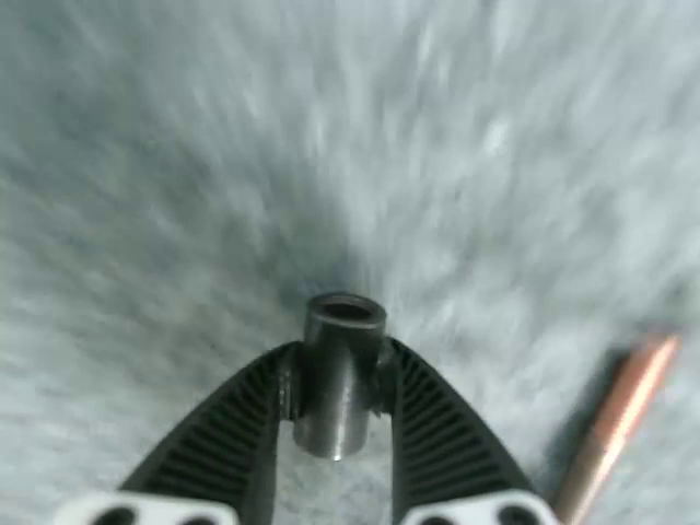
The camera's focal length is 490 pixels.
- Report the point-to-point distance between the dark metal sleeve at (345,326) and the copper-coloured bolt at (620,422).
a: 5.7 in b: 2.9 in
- b
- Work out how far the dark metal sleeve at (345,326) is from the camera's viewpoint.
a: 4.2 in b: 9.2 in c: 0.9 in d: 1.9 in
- a
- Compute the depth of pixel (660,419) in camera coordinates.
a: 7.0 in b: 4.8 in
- b
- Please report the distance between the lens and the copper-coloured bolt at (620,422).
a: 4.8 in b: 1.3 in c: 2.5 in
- a
